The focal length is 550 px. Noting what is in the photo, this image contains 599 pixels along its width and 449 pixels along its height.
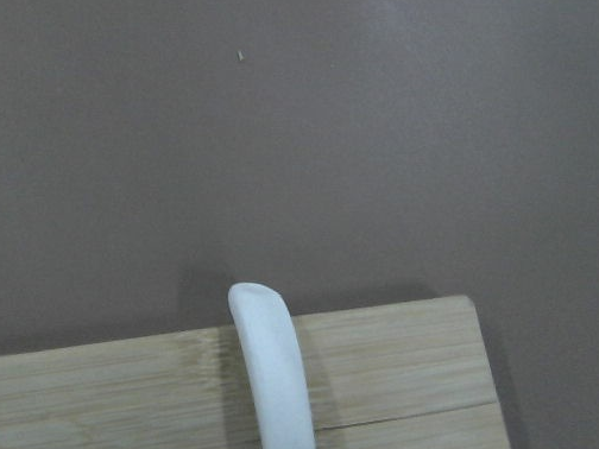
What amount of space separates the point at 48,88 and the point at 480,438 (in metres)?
0.188

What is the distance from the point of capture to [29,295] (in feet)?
0.580

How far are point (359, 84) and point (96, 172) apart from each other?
0.343 feet

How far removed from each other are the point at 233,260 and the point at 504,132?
11.7cm

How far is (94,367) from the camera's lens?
0.527 feet

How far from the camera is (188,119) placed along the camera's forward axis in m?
0.202

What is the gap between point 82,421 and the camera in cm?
15.6

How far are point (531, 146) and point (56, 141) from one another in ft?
0.586

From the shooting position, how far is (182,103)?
0.669 ft

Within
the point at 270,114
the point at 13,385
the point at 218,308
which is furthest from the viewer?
the point at 270,114

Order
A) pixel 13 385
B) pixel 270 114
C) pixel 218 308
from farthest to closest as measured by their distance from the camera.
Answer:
pixel 270 114
pixel 218 308
pixel 13 385

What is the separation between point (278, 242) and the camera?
19.4 cm

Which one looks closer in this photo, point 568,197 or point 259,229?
point 259,229

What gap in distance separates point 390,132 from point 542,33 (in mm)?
84

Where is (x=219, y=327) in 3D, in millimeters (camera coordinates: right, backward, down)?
(-25, -169, 32)

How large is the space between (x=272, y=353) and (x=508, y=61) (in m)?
0.158

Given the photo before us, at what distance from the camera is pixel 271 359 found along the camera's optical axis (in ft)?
0.490

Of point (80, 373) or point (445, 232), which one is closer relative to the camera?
point (80, 373)

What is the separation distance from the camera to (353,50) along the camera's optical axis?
22.1 centimetres

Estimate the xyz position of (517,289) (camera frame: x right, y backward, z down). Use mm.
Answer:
(78, -201, 23)

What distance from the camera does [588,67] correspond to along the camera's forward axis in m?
0.234

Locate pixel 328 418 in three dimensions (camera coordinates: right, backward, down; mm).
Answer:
(9, -166, 58)

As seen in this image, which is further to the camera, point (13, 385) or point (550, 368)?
point (550, 368)
